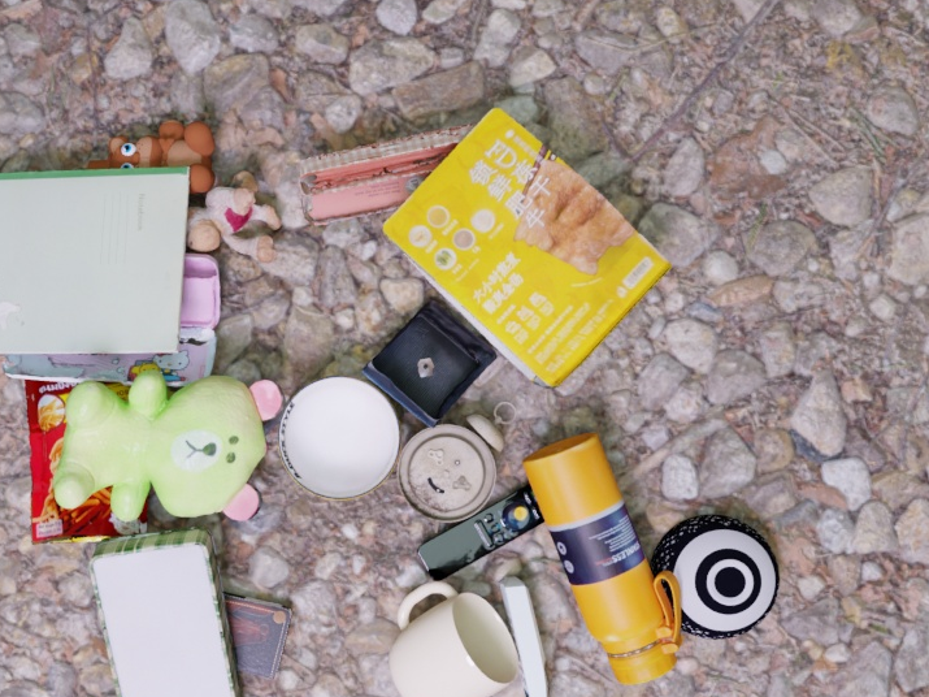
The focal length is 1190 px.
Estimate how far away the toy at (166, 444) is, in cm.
110.3
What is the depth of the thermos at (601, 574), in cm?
111.9
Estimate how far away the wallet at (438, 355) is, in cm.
114.1
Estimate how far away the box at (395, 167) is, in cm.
115.7
